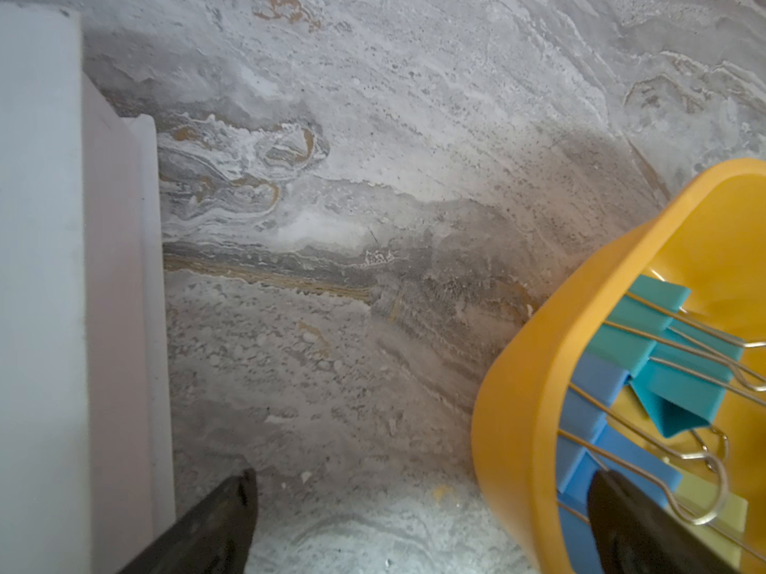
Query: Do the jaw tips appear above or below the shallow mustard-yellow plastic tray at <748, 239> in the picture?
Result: The jaw tips appear below the shallow mustard-yellow plastic tray at <748, 239> in the picture.
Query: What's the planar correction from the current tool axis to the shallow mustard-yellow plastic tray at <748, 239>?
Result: Move 4.8 in right and 1.6 in up.
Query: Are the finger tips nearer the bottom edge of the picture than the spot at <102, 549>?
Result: No.
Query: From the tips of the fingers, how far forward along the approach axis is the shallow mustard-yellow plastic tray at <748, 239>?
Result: About 2.5 in, forward only.
